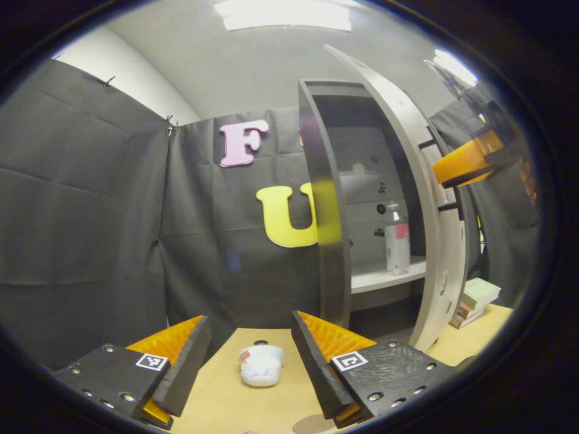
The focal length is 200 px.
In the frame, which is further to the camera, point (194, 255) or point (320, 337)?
point (194, 255)

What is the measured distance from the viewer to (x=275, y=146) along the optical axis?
1014 mm

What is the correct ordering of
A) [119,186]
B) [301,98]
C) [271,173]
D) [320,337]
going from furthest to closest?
1. [271,173]
2. [119,186]
3. [301,98]
4. [320,337]

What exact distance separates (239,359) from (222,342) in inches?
19.55

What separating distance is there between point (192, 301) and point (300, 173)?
0.920 metres

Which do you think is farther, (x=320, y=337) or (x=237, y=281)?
(x=237, y=281)

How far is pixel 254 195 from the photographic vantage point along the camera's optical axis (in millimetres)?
923

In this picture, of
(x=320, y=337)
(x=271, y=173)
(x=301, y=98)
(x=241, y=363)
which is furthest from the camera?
(x=271, y=173)

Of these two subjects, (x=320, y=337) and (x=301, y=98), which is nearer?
(x=320, y=337)

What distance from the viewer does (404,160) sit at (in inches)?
25.42

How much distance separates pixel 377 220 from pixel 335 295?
0.391 meters

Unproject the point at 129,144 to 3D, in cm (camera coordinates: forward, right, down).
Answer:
(67.9, -80.9, -44.8)

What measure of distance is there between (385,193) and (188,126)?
1270 millimetres

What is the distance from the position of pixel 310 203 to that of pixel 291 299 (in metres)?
0.514

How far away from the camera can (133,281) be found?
0.590 m

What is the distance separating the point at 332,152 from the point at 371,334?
56.4 cm

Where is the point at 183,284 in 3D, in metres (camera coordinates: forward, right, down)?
(0.804, -0.519, 0.392)

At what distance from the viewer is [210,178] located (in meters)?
0.947

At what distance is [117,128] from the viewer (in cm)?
58.5

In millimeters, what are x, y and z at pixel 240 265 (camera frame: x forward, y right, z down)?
(837, -217, 255)

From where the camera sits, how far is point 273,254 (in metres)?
0.847

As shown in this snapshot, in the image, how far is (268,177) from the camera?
955 mm

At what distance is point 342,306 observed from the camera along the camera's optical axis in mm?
380
